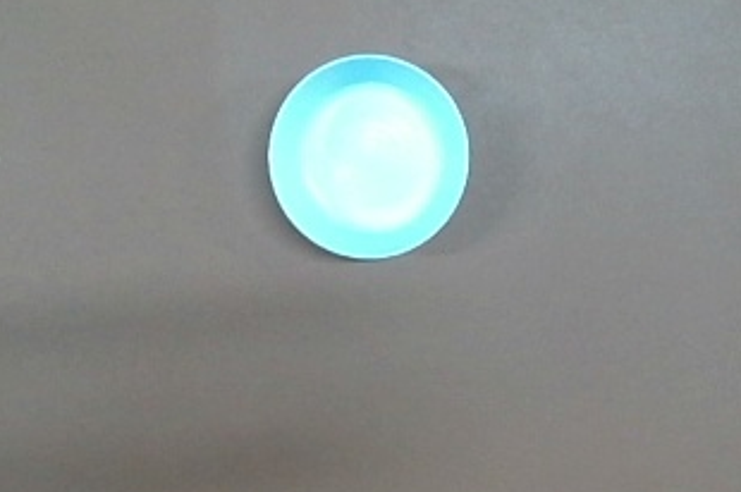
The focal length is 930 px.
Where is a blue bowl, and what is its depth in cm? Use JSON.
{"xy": [369, 156], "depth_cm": 58.7}
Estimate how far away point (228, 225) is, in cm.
60.6
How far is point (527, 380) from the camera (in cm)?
62.1
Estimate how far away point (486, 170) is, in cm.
59.0
